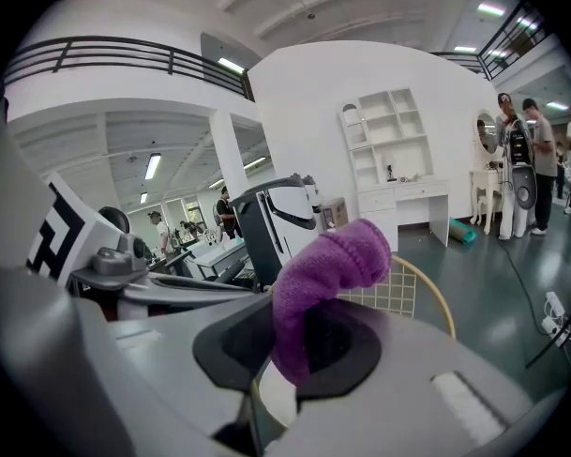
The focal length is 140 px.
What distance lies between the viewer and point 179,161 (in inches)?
119.53

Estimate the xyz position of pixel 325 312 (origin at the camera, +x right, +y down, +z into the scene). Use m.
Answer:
(0.023, 0.048, 0.072)

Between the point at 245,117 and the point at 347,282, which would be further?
the point at 245,117

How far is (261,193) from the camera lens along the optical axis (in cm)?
110.6

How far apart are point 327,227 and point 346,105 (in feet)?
5.139

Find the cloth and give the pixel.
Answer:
[330,269]

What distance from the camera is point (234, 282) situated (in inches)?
35.11

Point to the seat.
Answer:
(274, 401)

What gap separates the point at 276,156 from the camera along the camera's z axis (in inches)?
90.03

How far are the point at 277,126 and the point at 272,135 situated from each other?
7.14 inches

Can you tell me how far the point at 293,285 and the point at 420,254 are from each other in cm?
177.9

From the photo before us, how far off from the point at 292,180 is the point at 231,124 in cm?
146.9

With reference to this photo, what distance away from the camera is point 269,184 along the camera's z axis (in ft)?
3.611

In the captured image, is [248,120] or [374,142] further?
[248,120]

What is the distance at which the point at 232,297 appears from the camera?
4.33 inches

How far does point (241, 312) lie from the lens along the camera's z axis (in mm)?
67

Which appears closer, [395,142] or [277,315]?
[277,315]

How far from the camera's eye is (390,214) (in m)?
1.257

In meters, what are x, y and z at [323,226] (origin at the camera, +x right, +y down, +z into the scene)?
(0.460, -0.022, 1.691)
